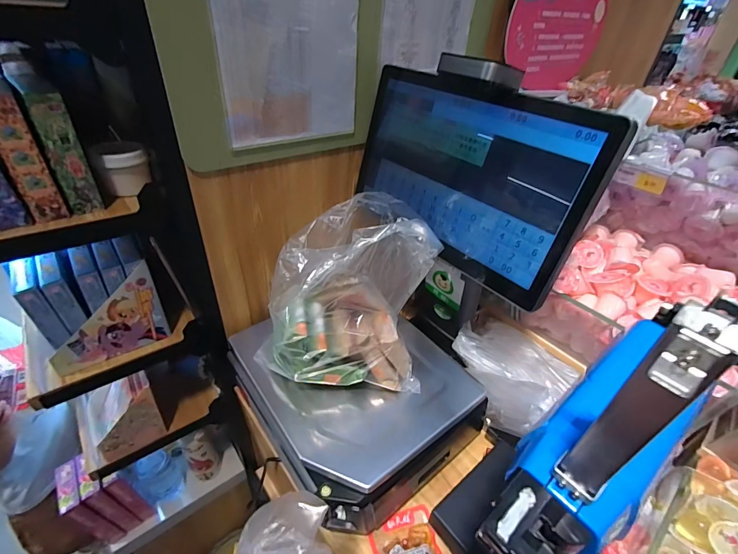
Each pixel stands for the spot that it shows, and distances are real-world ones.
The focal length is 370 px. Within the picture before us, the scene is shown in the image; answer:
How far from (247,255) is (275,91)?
0.266 m

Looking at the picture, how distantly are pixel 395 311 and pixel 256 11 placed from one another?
457 mm

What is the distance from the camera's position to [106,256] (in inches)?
21.89

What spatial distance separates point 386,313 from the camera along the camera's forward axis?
1.966 feet

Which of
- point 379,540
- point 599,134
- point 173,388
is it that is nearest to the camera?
point 599,134

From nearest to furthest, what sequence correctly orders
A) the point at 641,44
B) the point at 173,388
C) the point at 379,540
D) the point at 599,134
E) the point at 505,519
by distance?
the point at 505,519, the point at 599,134, the point at 379,540, the point at 173,388, the point at 641,44

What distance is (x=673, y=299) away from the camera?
21.04 inches

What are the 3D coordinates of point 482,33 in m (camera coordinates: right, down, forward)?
(0.221, -0.472, 0.709)

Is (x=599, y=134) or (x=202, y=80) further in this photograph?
(x=202, y=80)

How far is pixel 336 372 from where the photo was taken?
21.61 inches

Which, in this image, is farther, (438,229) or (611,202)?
(611,202)

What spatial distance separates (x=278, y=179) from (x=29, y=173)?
0.300 meters

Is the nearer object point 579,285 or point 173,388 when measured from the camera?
point 579,285

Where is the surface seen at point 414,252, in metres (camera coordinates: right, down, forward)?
(0.065, -0.035, 0.525)

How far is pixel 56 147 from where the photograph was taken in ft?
1.414

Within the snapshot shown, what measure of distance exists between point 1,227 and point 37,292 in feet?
0.349

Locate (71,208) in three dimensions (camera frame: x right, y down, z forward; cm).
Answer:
(-38.0, -8.8, 46.9)

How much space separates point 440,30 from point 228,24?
38.2 centimetres

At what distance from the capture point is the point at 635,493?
0.287 m

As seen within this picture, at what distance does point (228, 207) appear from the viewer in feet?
1.835

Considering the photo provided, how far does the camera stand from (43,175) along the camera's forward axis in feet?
1.426

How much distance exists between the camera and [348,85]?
58.0 centimetres

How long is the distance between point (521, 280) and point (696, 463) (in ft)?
1.294
